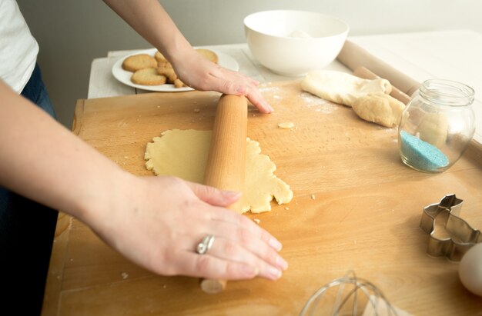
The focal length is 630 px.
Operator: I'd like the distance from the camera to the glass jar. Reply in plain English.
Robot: Roughly 82.3 cm.
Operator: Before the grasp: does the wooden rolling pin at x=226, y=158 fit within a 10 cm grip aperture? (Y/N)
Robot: Y
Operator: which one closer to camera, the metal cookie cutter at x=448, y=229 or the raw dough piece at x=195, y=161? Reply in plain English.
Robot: The closer one is the metal cookie cutter.
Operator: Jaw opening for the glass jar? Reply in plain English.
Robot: About 9.5 cm, judging by the image.
